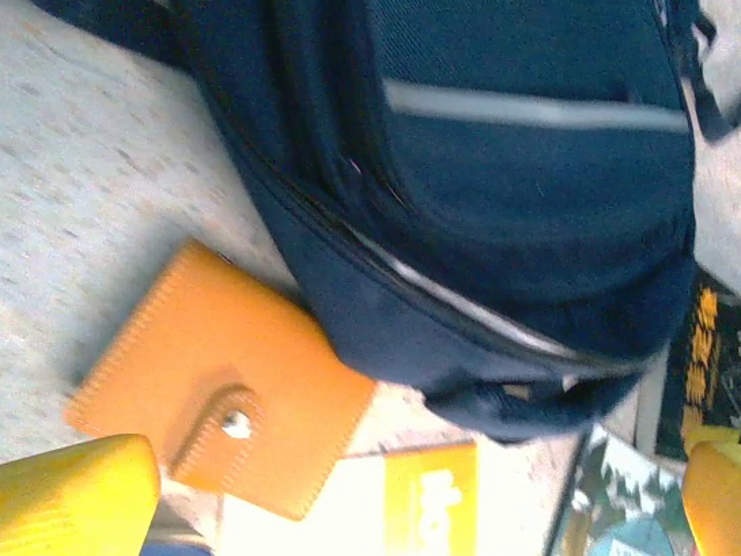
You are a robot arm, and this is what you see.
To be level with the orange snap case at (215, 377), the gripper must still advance 9.1 cm.
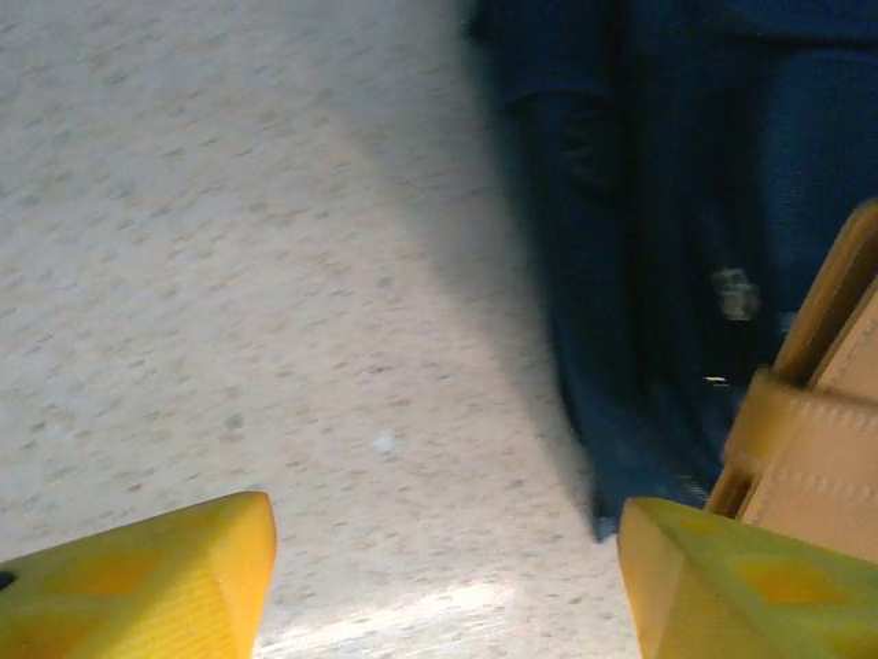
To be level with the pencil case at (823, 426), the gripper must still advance 2.5 cm.
